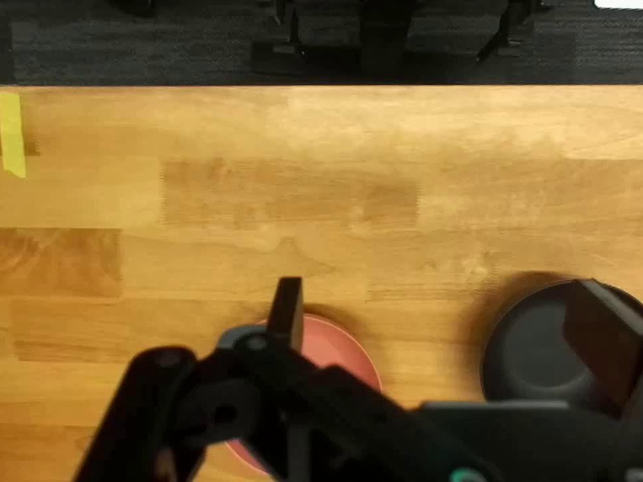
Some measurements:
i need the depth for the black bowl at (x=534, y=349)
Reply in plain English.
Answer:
51 cm or so.
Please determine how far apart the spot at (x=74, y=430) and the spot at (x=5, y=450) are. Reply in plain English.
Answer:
My estimate is 9 cm.
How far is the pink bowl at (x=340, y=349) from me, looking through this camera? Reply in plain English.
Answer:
Maybe 53 cm.
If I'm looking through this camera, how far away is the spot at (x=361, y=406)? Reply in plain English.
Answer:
I'd say 9 cm.
